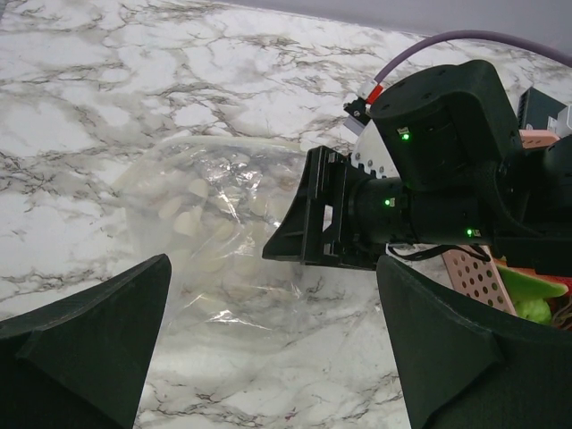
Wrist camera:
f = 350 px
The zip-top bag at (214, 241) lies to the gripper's left.
